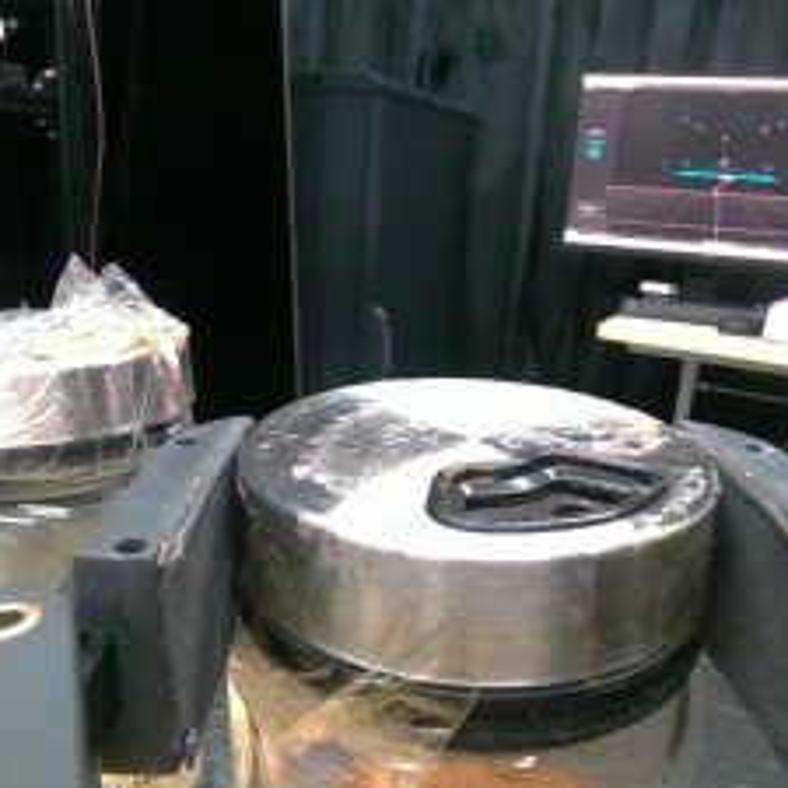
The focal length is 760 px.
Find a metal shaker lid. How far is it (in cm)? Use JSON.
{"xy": [481, 513], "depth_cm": 7.6}
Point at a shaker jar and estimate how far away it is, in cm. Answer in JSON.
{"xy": [464, 653], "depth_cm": 6.7}
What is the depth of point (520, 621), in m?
0.067
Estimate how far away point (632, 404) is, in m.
1.954
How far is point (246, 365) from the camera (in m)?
1.471
